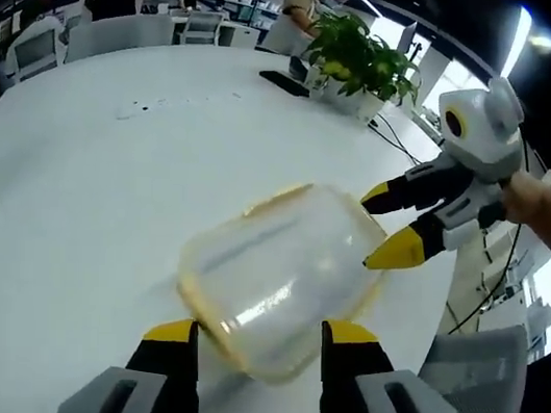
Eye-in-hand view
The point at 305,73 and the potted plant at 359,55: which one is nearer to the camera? The potted plant at 359,55
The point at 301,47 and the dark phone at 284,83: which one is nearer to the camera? The dark phone at 284,83
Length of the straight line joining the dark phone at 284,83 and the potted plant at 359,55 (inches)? 9.6 in
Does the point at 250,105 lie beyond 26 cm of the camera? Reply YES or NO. YES
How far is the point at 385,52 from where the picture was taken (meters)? 0.443 m
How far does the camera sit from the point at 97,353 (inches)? 3.9 in
